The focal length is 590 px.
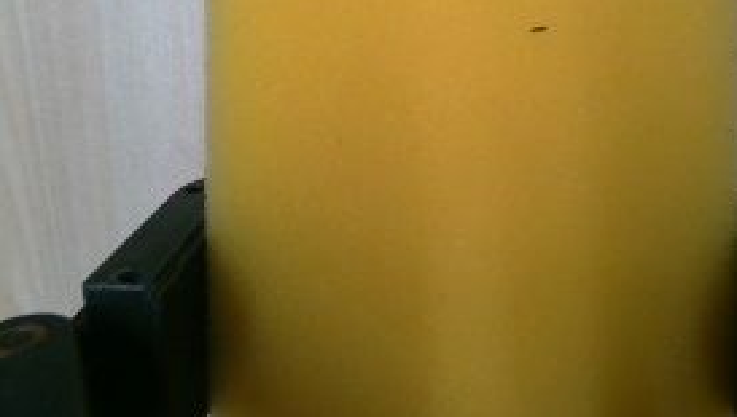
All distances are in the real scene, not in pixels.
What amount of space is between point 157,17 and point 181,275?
12.1 cm

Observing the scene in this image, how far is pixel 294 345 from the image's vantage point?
0.215 ft

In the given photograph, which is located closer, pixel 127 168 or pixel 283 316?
pixel 283 316

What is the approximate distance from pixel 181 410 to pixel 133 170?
0.115 meters

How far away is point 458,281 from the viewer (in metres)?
0.062

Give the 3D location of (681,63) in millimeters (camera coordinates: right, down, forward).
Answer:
(33, -15, 60)

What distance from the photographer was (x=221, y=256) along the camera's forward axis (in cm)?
7.0

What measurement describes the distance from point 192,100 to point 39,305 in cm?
7.5

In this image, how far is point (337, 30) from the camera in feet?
0.197

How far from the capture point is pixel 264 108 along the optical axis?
63 mm

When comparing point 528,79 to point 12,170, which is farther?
point 12,170

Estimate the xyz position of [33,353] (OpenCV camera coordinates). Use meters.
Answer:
(-0.034, 0.015, 0.062)

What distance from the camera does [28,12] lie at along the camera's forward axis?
0.553ft

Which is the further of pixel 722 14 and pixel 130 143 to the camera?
pixel 130 143

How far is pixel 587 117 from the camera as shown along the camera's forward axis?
5.9 centimetres

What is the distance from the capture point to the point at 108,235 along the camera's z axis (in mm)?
174

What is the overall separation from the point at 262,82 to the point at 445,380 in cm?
3.7

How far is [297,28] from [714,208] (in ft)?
0.164

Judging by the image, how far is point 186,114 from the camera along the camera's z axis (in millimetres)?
168

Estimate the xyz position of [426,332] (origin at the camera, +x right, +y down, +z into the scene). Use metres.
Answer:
(0.006, 0.013, 0.062)
